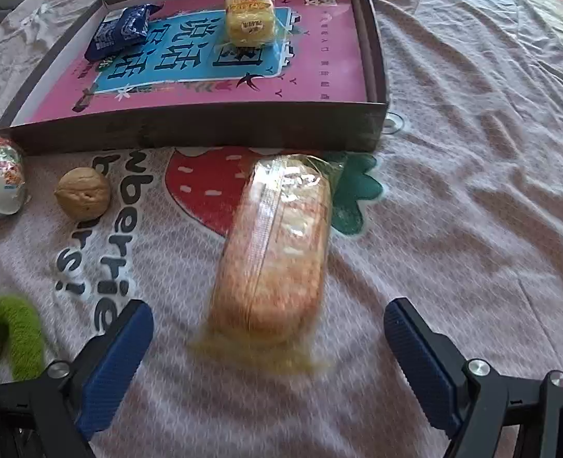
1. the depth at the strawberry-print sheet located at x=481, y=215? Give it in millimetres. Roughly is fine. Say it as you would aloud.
one hundred forty-five millimetres
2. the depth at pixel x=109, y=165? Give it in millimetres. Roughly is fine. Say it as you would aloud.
one hundred eighty-seven millimetres
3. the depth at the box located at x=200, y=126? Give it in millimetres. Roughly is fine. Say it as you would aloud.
one hundred seventy-two millimetres
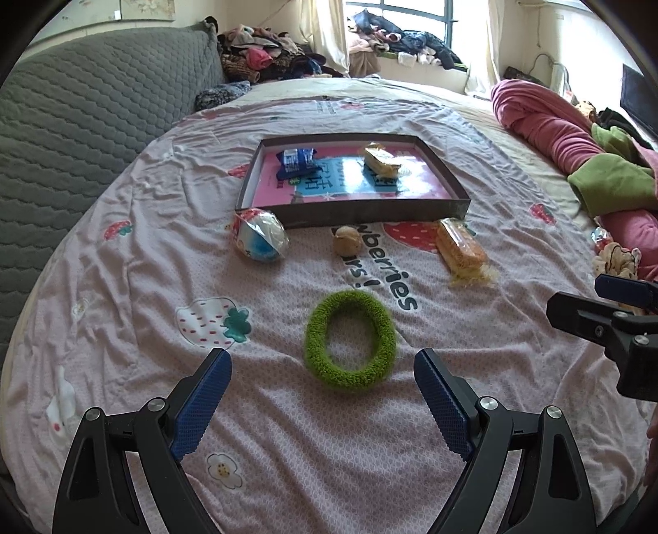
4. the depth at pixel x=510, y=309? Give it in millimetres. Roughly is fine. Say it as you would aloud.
two hundred one millimetres
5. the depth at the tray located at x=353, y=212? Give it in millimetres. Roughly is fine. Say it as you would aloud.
two hundred ninety-three millimetres
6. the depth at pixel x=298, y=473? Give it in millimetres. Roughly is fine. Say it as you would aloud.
one hundred thirty-three millimetres
